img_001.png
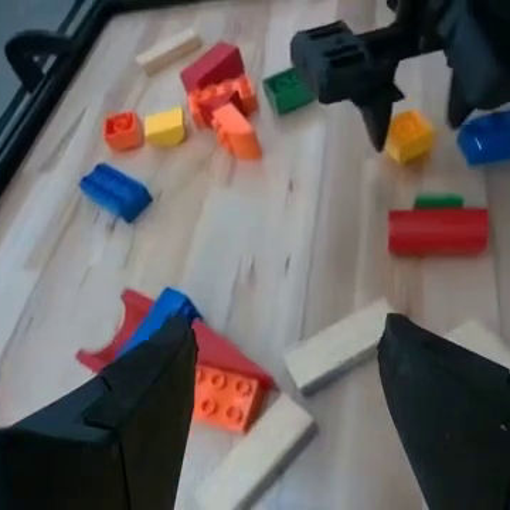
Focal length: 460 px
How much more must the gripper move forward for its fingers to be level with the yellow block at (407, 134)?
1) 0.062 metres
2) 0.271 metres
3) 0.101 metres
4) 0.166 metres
2)
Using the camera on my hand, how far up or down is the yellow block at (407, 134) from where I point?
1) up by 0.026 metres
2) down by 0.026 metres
1)
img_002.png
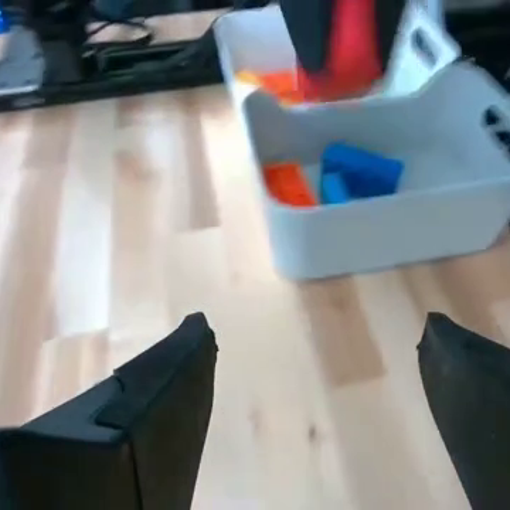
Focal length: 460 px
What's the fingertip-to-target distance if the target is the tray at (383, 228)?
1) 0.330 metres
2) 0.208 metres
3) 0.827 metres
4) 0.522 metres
2)
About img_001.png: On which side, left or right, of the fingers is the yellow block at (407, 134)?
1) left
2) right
2)
